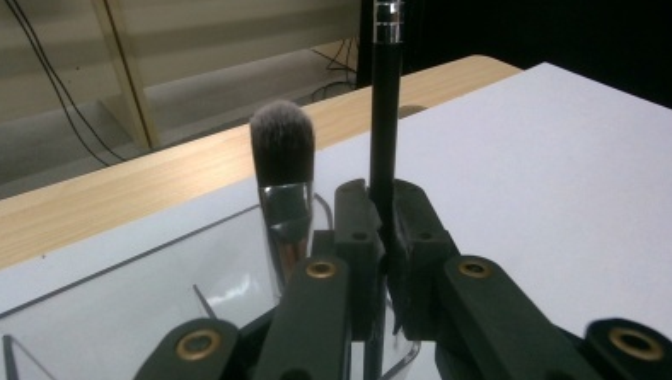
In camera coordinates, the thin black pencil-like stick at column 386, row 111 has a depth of 0.09 m.
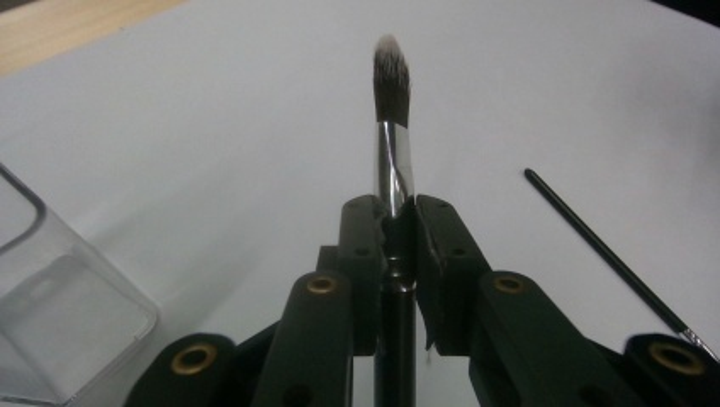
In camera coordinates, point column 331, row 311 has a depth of 0.06 m.
